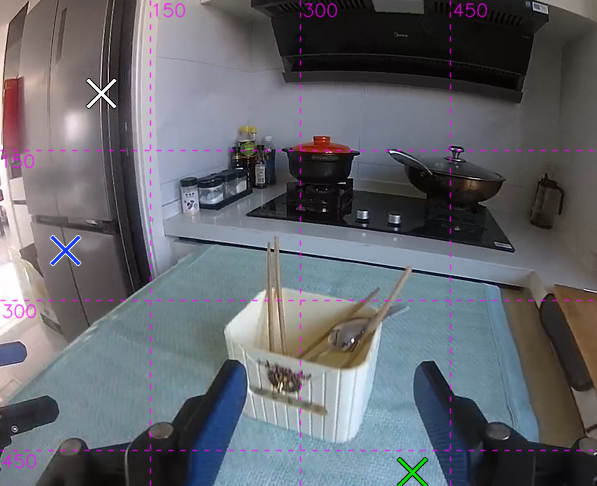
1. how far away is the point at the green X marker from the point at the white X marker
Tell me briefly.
About 46.2 inches, straight-line.
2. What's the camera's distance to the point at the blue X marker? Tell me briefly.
Around 46.5 inches.
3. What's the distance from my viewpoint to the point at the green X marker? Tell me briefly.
Approximately 11.3 inches.
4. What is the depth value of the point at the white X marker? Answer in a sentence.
The depth is 32.5 inches.
